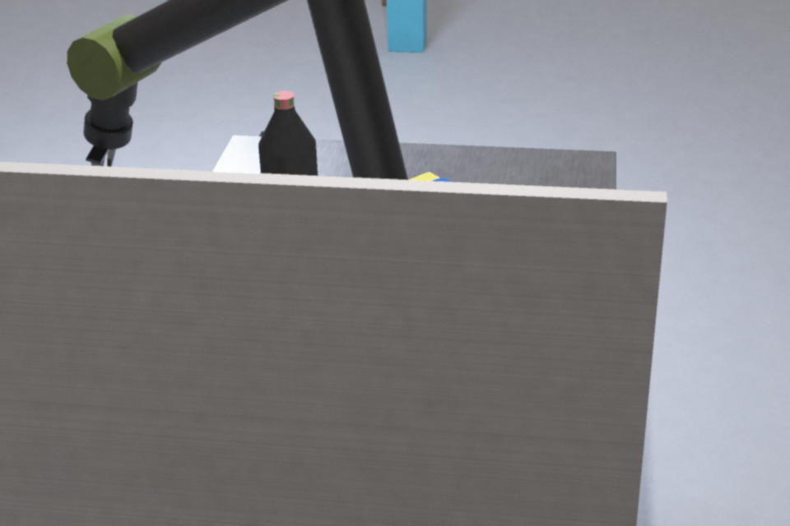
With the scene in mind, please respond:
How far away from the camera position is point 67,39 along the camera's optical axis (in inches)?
192.39

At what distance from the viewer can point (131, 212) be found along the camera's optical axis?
4.193ft

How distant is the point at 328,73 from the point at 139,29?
295 millimetres

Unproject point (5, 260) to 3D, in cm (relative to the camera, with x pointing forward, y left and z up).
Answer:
(132.8, 39.0, 0.3)

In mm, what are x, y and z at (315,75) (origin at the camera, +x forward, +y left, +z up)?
(4544, 272, 643)

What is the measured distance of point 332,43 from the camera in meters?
1.68

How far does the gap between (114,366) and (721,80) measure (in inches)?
134.89

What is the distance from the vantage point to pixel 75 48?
1.86 m

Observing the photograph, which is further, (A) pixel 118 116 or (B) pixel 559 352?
(A) pixel 118 116

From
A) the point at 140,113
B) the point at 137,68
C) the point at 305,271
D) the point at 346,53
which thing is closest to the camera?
the point at 305,271

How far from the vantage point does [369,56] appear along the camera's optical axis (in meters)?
1.70

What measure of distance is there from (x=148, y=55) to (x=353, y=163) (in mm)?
331

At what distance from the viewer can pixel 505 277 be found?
4.122 ft

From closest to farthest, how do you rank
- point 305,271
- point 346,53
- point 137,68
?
point 305,271 < point 346,53 < point 137,68

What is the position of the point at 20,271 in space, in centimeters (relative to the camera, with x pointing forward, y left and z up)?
(133.3, 37.6, -0.9)

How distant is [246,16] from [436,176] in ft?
2.25

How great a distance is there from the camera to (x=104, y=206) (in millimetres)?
1279

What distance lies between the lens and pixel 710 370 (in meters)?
3.02

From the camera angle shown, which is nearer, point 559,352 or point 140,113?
point 559,352

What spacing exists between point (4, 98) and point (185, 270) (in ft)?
11.04

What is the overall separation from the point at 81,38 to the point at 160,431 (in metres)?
0.68

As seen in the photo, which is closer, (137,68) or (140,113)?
(137,68)

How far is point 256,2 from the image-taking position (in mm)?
1712
